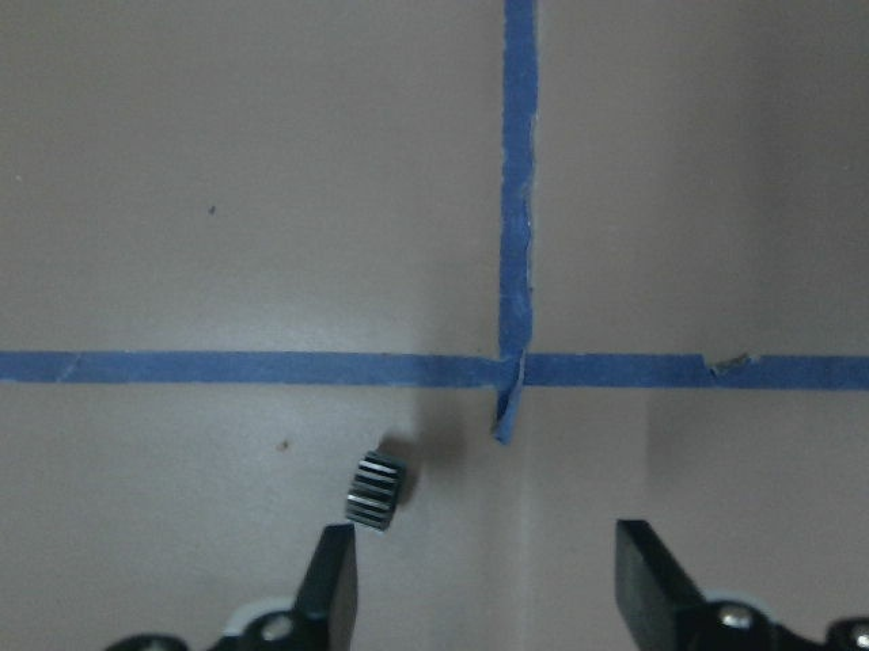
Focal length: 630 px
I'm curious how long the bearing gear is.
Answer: 2.1 cm.
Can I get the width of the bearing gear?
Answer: 1.5 cm.
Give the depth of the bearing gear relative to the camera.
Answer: 18.4 cm.
